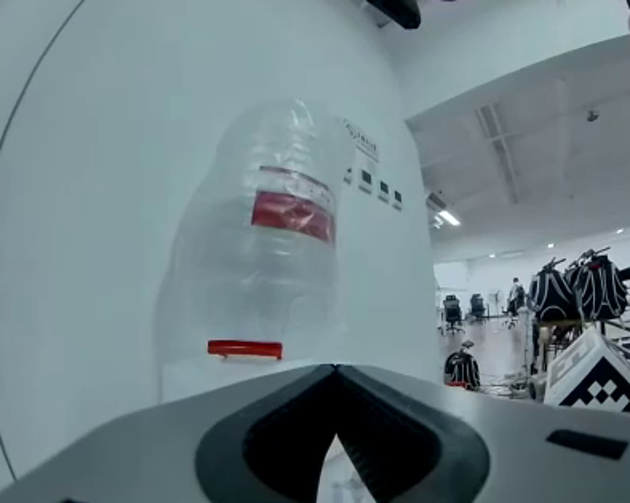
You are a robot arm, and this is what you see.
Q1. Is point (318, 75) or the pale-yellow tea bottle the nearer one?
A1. no pale-yellow tea bottle visible

Q2. Find the bottle. Give the pixel, then the depth in centimeters.
A2. (263, 237), 37.3 cm

Q3. Tell me the distance between the camera and point (536, 157).
A3. 288.7 cm

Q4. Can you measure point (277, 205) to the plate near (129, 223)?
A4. not visible

